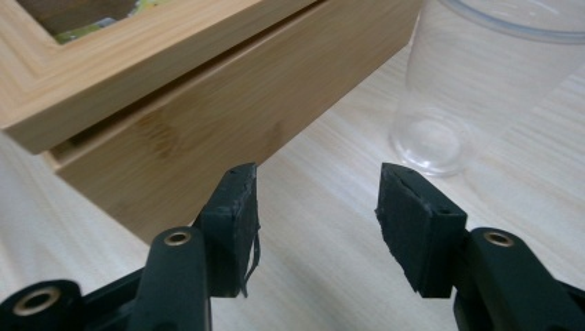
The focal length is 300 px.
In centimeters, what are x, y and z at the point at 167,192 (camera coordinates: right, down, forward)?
(-5.3, 1.2, 12.8)

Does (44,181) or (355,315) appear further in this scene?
(44,181)

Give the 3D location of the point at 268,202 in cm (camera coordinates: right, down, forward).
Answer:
(-1.3, 2.0, 16.1)

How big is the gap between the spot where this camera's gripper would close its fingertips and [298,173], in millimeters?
59

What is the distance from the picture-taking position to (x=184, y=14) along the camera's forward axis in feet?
0.33

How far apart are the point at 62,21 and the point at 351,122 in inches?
6.13

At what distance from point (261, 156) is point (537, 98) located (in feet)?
0.41

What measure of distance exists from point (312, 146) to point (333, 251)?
0.211 feet

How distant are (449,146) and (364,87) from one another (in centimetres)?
8.3

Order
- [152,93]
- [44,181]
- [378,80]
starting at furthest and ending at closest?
[378,80] → [44,181] → [152,93]

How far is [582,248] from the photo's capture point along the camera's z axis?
0.14 m

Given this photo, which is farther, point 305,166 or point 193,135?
point 305,166

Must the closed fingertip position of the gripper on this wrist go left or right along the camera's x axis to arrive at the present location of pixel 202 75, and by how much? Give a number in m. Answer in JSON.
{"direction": "left", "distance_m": 0.041}

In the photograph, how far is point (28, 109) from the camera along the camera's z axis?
7.5 cm

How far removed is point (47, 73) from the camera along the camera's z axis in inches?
3.24

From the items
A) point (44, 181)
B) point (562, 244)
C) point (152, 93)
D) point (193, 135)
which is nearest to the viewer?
point (152, 93)

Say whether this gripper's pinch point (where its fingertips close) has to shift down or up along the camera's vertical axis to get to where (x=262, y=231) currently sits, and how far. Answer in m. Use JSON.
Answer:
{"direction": "down", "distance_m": 0.027}

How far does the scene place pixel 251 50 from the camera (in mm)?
115

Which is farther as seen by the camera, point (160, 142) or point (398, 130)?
point (398, 130)

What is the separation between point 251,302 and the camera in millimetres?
134

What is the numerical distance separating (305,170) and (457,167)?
0.08m

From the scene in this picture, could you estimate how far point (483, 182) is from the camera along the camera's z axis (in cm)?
16.5

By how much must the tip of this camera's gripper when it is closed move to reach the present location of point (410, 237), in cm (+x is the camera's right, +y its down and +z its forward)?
(2.1, 1.2, -3.7)

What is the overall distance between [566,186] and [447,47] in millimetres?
121

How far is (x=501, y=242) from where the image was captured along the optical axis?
6.4 cm

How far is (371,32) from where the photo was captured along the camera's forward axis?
0.591 ft

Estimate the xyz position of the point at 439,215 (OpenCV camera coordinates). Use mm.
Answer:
(33, 11, 66)
